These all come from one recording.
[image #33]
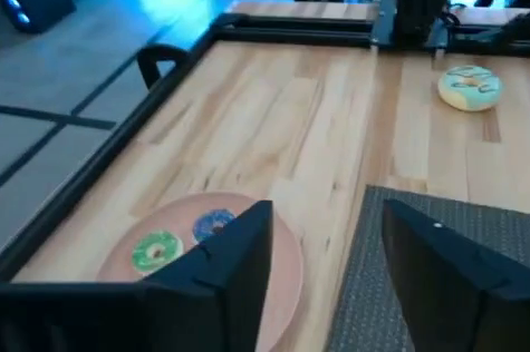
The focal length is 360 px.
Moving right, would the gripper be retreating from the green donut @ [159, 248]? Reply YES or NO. YES
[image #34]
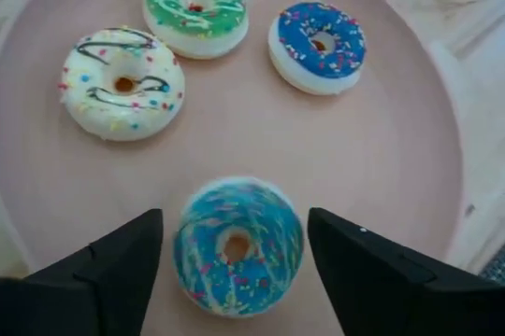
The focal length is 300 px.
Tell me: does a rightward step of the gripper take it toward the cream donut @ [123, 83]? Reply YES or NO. NO
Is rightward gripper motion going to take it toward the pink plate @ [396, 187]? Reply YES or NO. YES
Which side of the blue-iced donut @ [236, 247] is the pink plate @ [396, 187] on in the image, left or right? right
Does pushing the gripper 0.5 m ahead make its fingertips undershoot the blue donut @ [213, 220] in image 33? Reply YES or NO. NO
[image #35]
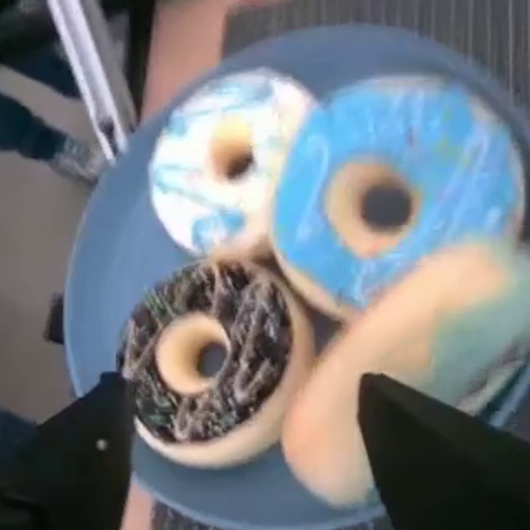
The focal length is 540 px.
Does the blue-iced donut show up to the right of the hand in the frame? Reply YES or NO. YES
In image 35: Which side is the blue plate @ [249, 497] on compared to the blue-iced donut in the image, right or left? left
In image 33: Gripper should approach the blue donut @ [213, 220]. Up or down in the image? down
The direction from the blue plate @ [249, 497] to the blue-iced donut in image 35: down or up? up
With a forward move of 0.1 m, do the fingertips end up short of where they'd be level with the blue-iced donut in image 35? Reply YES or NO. NO
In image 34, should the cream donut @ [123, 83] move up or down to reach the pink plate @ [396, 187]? down
